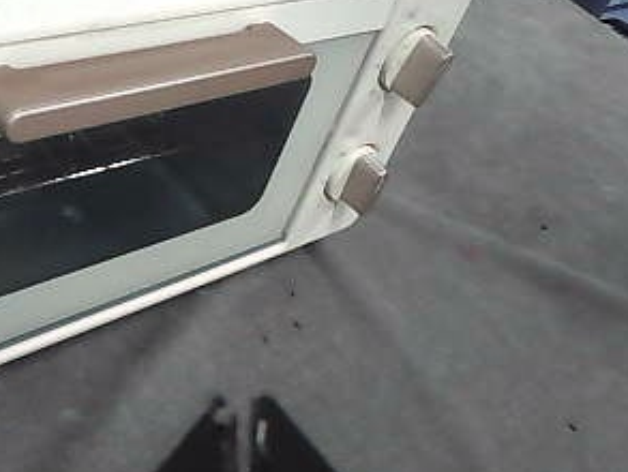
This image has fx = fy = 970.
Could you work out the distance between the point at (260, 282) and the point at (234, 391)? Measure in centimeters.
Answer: 8.4 cm
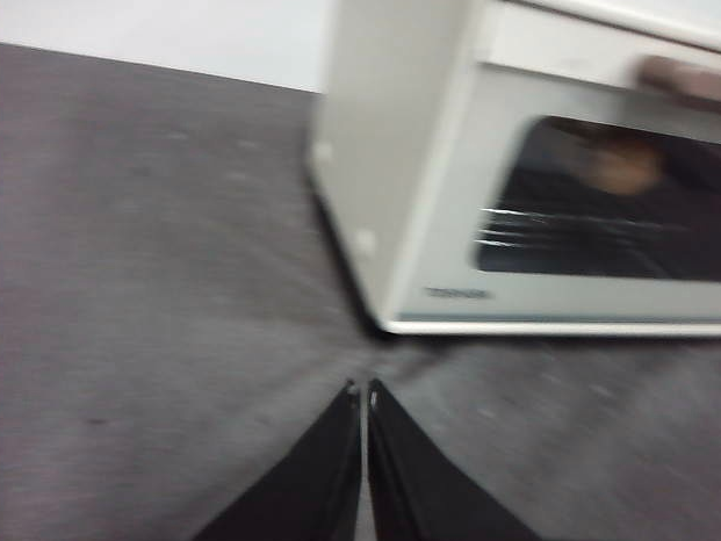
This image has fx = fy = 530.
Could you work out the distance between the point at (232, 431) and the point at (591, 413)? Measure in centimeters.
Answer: 21.0 cm
